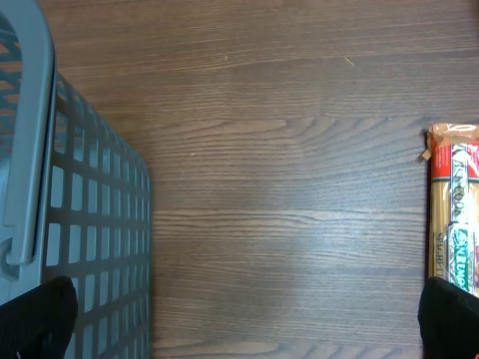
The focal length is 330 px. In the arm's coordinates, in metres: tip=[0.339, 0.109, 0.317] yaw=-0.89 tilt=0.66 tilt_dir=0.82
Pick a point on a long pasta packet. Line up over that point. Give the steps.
Long pasta packet: at (471, 243)
Going straight down, the gripper lands at: (269, 258)
Error right in the picture ≈ 0.225 m
Error up in the picture ≈ 0.019 m
Picture right, in the arm's axes = (cos(yaw), sin(yaw)) = (cos(-0.89), sin(-0.89)) = (0.629, -0.777)
Picture up, in the arm's axes = (-sin(yaw), cos(yaw)) = (0.777, 0.629)
Move = error right · picture right + error up · picture up = 0.225 · (0.629, -0.777) + 0.019 · (0.777, 0.629) = (0.156, -0.163) m
Target = tip + move = (0.339, 0.109) + (0.156, -0.163) = (0.495, -0.054) m
Length of the move = √(0.156² + (-0.163)²) = 0.226 m
Already lined up (within 0.02 m)? 0.226 ≥ 0.02, so no
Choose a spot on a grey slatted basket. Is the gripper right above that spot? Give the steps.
Grey slatted basket: at (36, 195)
Going straight down, the gripper lands at: (269, 258)
Error right in the picture ≈ -0.106 m
Error up in the picture ≈ 0.037 m
Picture right, in the arm's axes = (cos(yaw), sin(yaw)) = (cos(-0.89), sin(-0.89)) = (0.629, -0.777)
Picture up, in the arm's axes = (-sin(yaw), cos(yaw)) = (0.777, 0.629)
Move = error right · picture right + error up · picture up = -0.106 · (0.629, -0.777) + 0.037 · (0.777, 0.629) = (-0.038, 0.106) m
Target = tip + move = (0.339, 0.109) + (-0.038, 0.106) = (0.301, 0.215) m
Length of the move = √((-0.038)² + 0.106²) = 0.113 m
Lined up (within 0.02 m)? 0.113 ≥ 0.02, so no
